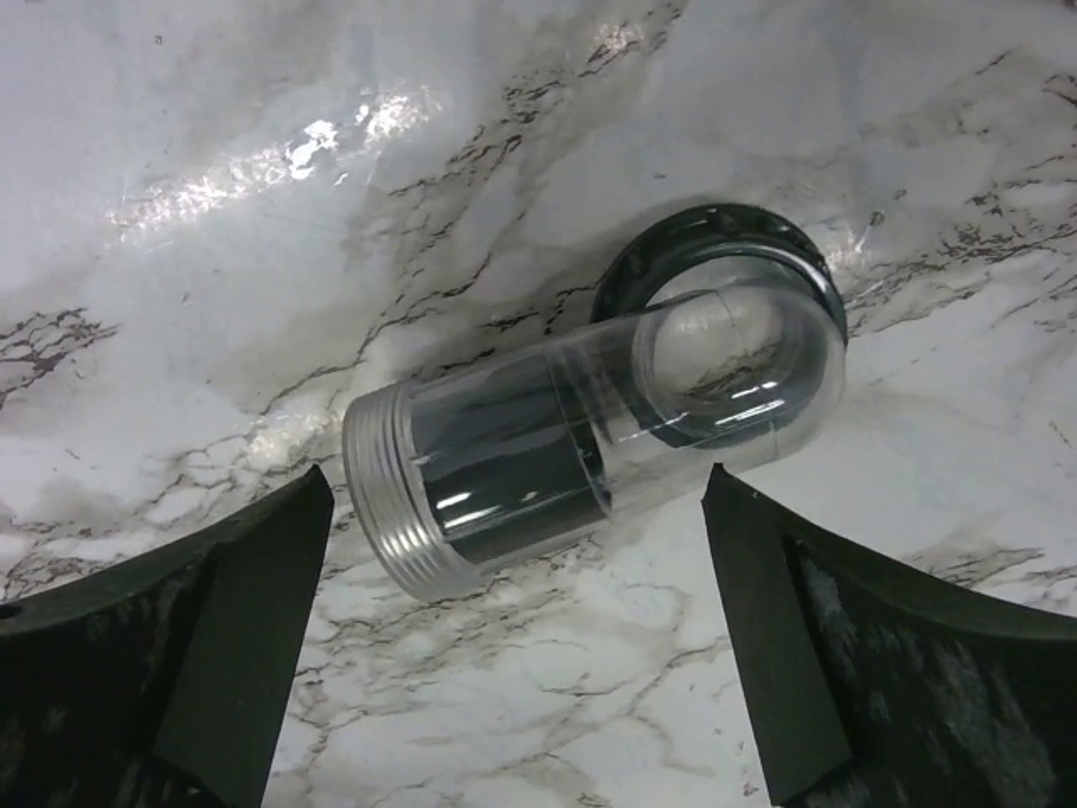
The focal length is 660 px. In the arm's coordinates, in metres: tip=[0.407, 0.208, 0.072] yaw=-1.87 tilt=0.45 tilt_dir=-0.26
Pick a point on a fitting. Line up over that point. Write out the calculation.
Fitting: at (572, 446)
Going straight down, the gripper lands at: (516, 494)
Offset right in the picture ≈ 0.013 m
Offset up in the picture ≈ 0.011 m
Picture right, in the arm's axes = (cos(yaw), sin(yaw)) = (cos(-1.87), sin(-1.87)) = (-0.295, -0.956)
Picture up, in the arm's axes = (-sin(yaw), cos(yaw)) = (0.956, -0.295)
Move = offset right · picture right + offset up · picture up = 0.013 · (-0.295, -0.956) + 0.011 · (0.956, -0.295) = (0.007, -0.016) m
Target = tip + move = (0.407, 0.208) + (0.007, -0.016) = (0.414, 0.192) m
Distance to move = √(0.007² + (-0.016)²) = 0.017 m
Lined up already (within 0.02 m)? 0.017 < 0.02, so yes
